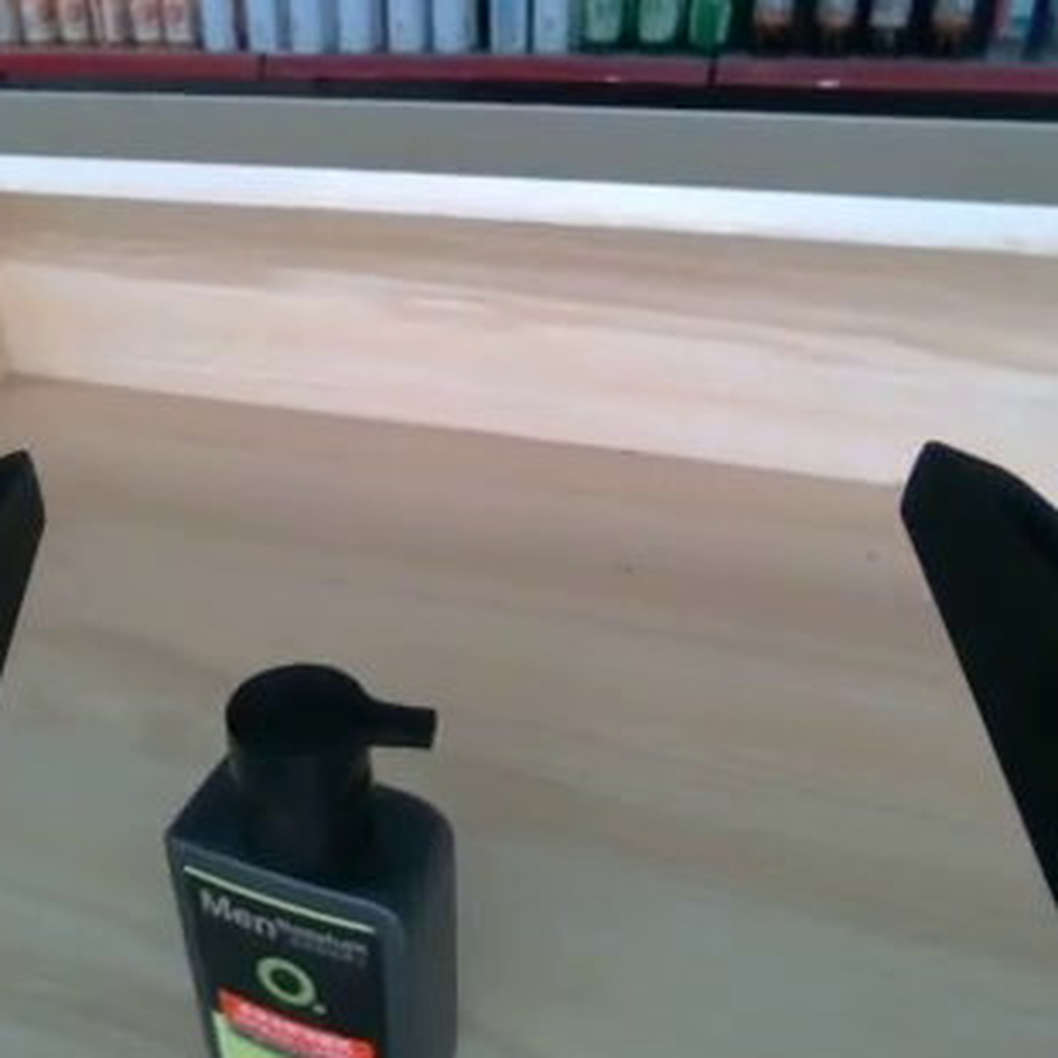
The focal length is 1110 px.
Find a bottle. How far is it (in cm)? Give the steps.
Location: (308, 851)
Endpoints: (172, 880), (452, 880)
Size in pixels = 452 - 172 = 280 px
Physical size ~ 6.6 cm
Depth = focal length * physical size / size in pixels = 1110 * 6.6 / 280 = 26.2 cm
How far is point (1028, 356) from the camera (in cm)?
45.4
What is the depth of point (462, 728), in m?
0.416
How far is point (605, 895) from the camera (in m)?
0.362
